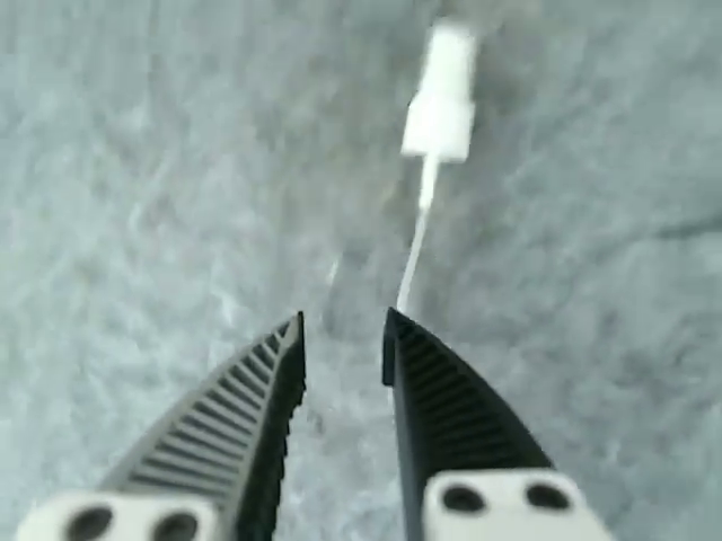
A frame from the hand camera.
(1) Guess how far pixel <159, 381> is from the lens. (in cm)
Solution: 21.9 centimetres
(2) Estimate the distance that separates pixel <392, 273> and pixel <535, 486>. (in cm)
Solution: 12.7 centimetres
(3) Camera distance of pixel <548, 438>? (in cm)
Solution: 19.6 centimetres
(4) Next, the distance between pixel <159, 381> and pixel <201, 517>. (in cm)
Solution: 16.3 centimetres
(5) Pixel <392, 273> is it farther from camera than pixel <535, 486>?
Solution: yes
